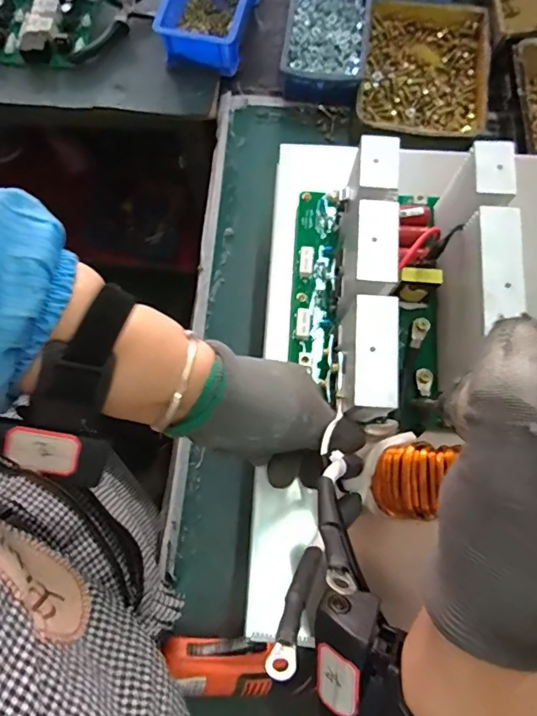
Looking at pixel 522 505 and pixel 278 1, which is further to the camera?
pixel 278 1

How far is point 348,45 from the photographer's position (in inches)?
22.72

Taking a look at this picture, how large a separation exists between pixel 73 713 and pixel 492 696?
17.4cm

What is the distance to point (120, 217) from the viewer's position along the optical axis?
1040 mm

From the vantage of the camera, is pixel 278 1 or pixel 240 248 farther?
pixel 278 1

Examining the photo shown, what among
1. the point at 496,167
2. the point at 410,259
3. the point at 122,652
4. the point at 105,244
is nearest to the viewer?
the point at 122,652

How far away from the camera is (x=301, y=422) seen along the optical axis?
301 mm

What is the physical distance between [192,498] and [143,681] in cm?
24.1

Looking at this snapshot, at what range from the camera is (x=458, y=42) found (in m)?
0.598

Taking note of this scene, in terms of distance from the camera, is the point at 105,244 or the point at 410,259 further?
the point at 105,244

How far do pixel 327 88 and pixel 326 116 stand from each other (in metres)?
0.031

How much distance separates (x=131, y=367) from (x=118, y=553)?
18.8cm

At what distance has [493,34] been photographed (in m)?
0.569

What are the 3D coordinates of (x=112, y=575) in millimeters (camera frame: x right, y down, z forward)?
(-111, 154, 347)

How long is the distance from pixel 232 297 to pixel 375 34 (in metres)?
0.374

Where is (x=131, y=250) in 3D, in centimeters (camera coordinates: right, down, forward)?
(-30.2, -23.7, 105.6)

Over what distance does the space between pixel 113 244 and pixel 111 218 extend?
0.056 meters

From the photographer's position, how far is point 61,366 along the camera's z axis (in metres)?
0.240

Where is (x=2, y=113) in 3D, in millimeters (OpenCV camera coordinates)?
(-347, -318, 613)

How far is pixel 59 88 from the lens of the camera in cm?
59.8

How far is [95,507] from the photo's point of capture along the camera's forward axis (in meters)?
0.383

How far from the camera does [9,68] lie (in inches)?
24.15

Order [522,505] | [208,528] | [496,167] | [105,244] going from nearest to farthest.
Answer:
[522,505] < [496,167] < [208,528] < [105,244]
